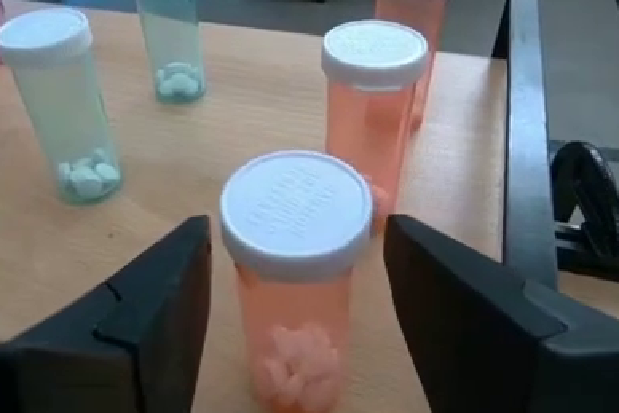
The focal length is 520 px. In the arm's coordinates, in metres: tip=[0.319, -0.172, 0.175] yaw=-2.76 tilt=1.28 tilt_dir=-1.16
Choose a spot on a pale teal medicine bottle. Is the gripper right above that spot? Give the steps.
Pale teal medicine bottle: pixel (43, 40)
Where the gripper would land: (308, 234)
Error right in the image ~ -0.068 m
Error up in the image ~ 0.056 m
Image right, in the arm's axes = (cos(yaw), sin(yaw)) = (cos(-2.76), sin(-2.76)) = (-0.928, -0.372)
Image up, in the arm's axes = (-sin(yaw), cos(yaw)) = (0.372, -0.928)
Move = error right * image right + error up * image up = -0.068 * (-0.928, -0.372) + 0.056 * (0.372, -0.928) = (0.084, -0.027) m
Goal = tip + move = (0.319, -0.172) + (0.084, -0.027) = (0.403, -0.199) m
Distance to move = sqrt(0.084**2 + (-0.027)**2) = 0.088 m
Lined up (within 0.02 m)? 0.088 >= 0.02, so no
